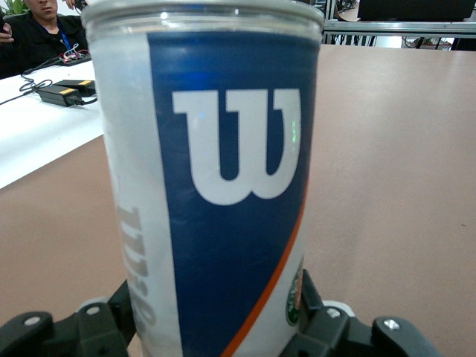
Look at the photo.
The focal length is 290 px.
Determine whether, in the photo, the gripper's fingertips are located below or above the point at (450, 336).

In the photo, the gripper's fingertips are above the point at (450, 336).

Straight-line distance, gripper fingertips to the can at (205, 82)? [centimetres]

Estimated at 12.9 centimetres.

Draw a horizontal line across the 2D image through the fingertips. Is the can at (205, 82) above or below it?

The can at (205, 82) appears above the fingertips in the 2D image.

